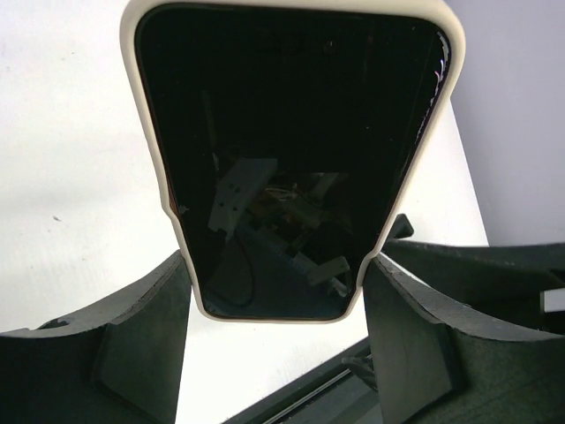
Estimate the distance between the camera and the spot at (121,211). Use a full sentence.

Looking through the camera, the spot at (121,211) is about 380 mm away.

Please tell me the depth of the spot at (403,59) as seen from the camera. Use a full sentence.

Along the camera's viewing axis, the spot at (403,59) is 73 mm out.

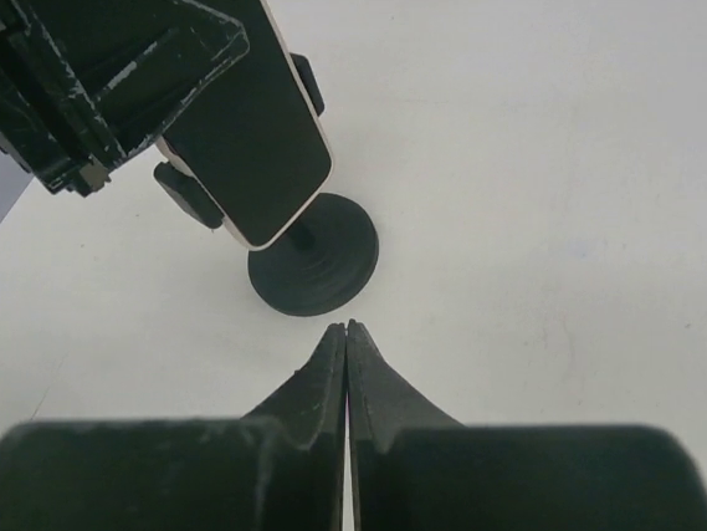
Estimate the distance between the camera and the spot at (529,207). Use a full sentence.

Looking through the camera, the spot at (529,207) is about 377 mm away.

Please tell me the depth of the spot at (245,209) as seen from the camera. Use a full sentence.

Along the camera's viewing axis, the spot at (245,209) is 250 mm out.

